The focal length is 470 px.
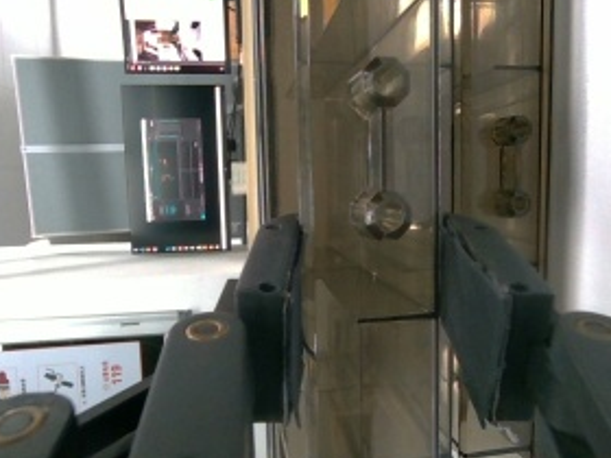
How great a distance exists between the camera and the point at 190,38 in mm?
1582

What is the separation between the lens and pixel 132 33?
62.27 inches

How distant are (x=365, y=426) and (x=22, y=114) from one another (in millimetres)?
2084

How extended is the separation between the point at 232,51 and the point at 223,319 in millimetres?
1653

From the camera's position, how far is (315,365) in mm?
96

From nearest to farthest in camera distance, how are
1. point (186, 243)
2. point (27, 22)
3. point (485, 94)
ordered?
point (485, 94) < point (186, 243) < point (27, 22)

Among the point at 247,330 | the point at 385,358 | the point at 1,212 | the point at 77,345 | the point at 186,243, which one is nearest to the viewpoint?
the point at 247,330

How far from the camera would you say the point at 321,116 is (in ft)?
0.30

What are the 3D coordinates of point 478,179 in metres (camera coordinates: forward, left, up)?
(0.167, -0.062, 0.018)

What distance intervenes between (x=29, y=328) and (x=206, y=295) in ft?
1.60

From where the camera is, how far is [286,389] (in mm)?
79

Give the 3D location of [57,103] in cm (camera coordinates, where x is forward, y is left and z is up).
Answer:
(180.0, 93.1, 47.4)

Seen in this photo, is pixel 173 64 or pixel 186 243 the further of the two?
pixel 186 243

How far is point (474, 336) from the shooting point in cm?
8.1

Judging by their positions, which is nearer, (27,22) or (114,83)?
(114,83)

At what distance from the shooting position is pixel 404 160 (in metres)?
0.09

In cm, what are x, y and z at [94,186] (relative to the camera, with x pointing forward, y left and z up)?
(186.4, 81.8, 16.6)

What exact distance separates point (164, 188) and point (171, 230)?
0.504 ft

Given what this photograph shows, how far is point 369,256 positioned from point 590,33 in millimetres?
117

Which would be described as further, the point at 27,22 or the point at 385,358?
the point at 27,22

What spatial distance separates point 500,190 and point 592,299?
47 millimetres

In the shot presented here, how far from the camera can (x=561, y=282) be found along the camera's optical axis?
0.17 meters

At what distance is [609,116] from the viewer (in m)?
0.14
